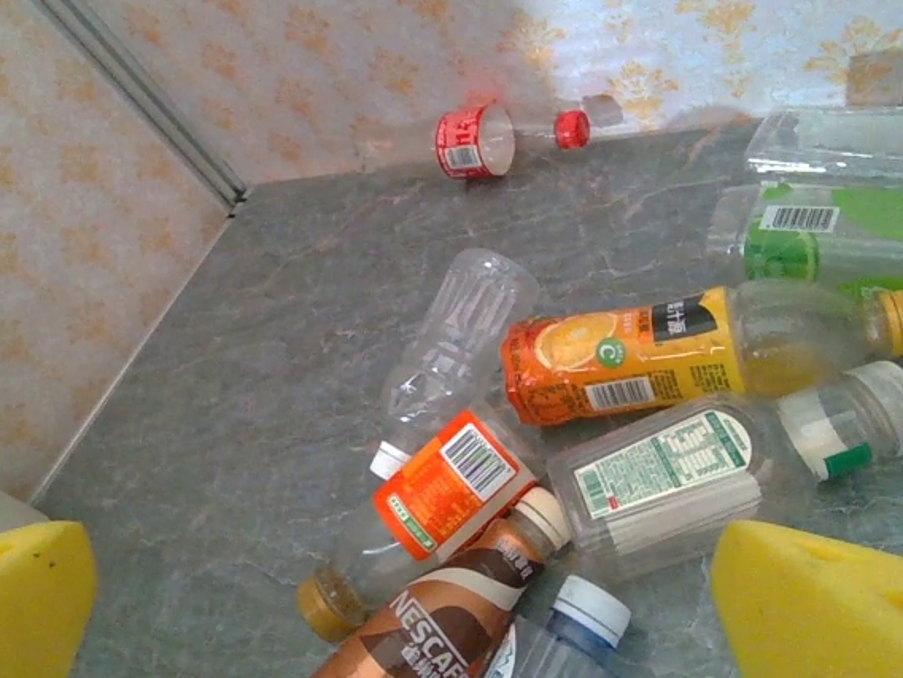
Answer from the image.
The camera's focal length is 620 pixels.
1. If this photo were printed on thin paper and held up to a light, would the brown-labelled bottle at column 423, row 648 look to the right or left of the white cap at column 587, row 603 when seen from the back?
right
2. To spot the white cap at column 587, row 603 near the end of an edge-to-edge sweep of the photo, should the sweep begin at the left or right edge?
left
